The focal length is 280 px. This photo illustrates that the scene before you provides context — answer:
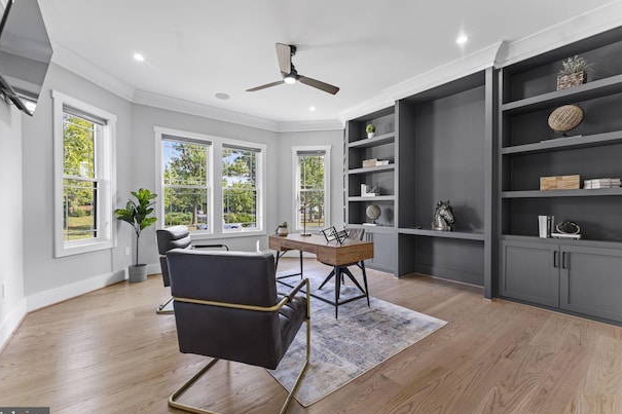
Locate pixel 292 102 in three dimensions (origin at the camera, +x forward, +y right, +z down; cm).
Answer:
(488, -32, -180)

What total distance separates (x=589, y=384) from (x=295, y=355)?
1919 millimetres

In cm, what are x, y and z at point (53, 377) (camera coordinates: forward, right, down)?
(184, -171, 114)

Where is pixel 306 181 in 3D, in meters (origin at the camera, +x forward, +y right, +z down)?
(6.13, -0.09, -0.55)

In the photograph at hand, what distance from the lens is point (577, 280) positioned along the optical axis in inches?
112

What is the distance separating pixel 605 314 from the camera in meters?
2.71

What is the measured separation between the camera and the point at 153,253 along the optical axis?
456 cm

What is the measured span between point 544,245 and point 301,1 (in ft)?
11.2

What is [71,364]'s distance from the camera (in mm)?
2005

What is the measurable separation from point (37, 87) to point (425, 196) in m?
4.78

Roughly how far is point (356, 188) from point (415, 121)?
5.13 ft

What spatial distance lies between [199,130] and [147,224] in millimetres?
1952

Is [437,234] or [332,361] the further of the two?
[437,234]

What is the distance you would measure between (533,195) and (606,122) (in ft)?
3.13

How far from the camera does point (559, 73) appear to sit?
3.04 meters

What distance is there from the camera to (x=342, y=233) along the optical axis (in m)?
3.32

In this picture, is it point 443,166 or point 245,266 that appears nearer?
point 245,266

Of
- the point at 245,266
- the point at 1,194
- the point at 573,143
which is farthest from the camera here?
the point at 573,143

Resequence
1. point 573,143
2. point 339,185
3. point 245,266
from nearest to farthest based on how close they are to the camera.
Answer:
point 245,266 < point 573,143 < point 339,185

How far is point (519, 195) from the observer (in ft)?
10.6

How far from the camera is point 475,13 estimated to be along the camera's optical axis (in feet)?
8.79

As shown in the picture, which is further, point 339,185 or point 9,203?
point 339,185

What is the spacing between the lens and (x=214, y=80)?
4.04 meters
